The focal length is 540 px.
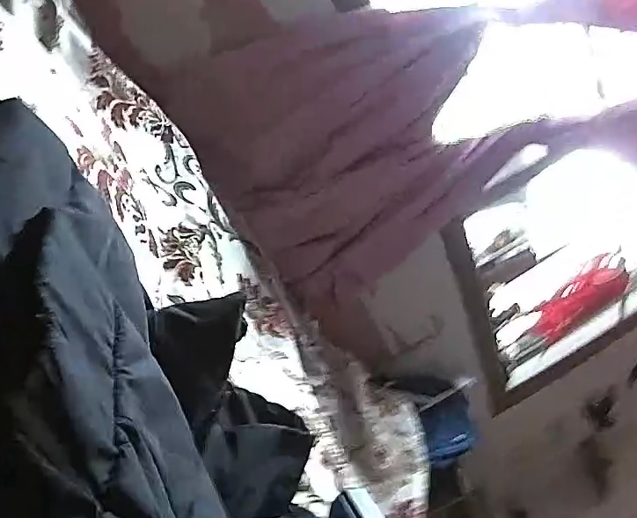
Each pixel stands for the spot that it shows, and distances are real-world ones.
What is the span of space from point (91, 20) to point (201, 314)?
0.819 m

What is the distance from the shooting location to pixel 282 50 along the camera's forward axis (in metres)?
1.023

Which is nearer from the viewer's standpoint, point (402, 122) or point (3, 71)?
point (3, 71)

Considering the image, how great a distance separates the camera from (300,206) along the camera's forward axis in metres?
1.164

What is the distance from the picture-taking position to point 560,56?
1.265 m

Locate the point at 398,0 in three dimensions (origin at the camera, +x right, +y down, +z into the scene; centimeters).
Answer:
(20.5, -55.7, 108.6)

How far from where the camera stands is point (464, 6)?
1.092m

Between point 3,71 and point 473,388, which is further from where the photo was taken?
point 473,388

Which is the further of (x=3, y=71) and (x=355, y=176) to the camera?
(x=355, y=176)

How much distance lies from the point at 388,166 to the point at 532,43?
21.18 inches

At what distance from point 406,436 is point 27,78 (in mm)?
1204

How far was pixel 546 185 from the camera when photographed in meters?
1.463

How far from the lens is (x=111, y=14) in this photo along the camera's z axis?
0.905 m

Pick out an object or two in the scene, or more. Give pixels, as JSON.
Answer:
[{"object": "jacket", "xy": [81, 445]}]

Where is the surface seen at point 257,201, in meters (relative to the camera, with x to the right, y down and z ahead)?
(-0.125, -0.120, 1.134)

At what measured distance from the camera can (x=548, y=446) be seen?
2089 mm

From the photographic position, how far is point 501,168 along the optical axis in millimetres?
1354

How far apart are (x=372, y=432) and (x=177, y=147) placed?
0.820 m
